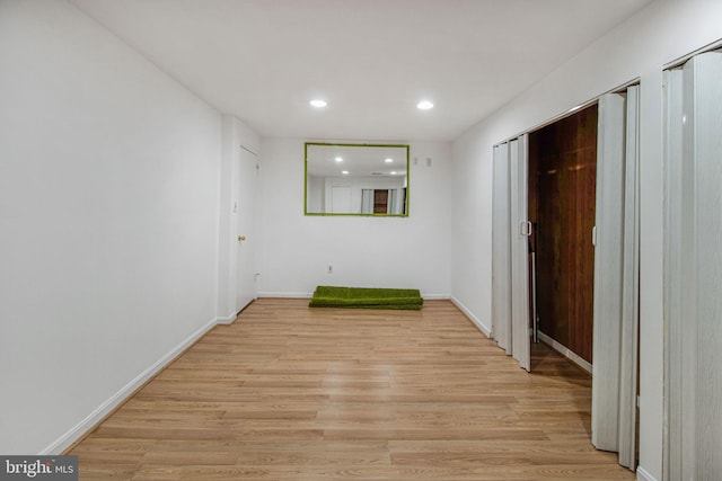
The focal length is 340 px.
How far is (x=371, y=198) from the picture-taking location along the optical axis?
528 cm

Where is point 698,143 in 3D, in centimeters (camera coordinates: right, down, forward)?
(143, -41, 144)

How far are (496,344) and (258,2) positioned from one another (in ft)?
11.4

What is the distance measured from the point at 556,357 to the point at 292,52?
3.48m

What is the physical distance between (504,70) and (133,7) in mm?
2476

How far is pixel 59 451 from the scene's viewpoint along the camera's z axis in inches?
70.6

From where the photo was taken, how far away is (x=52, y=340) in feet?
5.76

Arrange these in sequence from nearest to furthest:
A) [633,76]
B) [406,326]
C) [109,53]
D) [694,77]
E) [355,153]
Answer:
1. [694,77]
2. [633,76]
3. [109,53]
4. [406,326]
5. [355,153]

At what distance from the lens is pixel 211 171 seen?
12.3 ft

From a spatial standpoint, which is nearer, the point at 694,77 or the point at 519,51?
the point at 694,77

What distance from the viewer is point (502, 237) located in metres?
3.27

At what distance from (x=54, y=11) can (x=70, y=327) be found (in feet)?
5.42

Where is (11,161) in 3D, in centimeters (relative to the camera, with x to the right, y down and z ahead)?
(-158, -36, 154)

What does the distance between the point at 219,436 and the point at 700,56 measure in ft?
9.90

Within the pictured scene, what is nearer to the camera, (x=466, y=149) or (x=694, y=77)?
(x=694, y=77)

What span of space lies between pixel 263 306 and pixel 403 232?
2.36 meters

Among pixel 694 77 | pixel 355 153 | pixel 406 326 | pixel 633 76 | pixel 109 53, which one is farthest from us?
pixel 355 153

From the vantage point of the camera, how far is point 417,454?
1854mm

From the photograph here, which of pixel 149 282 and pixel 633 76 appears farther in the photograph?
pixel 149 282

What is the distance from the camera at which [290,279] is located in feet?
17.5

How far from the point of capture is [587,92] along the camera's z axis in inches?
84.7

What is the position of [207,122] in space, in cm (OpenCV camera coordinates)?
(-163, -125, 359)

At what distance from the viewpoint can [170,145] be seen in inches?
114
